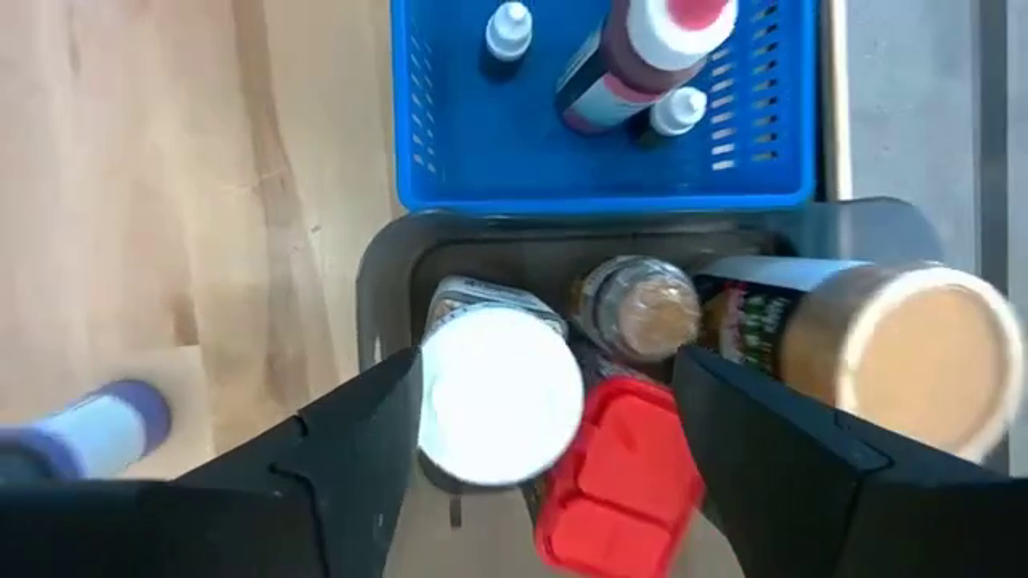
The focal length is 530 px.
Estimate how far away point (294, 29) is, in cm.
22.0
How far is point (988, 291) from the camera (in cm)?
14.1
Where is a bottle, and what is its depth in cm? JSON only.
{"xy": [508, 29], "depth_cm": 18.8}
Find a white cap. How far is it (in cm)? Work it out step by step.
Pixel: (501, 395)
Endpoints: (499, 483), (506, 306)
Span in the image = sqrt((506 - 499)^2 + (483 - 306)^2) = 177 px
Real span: about 4.5 cm
Depth = focal length * real span / span in the image = 530 * 4.5 / 177 = 13.5 cm
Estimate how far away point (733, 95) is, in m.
0.227
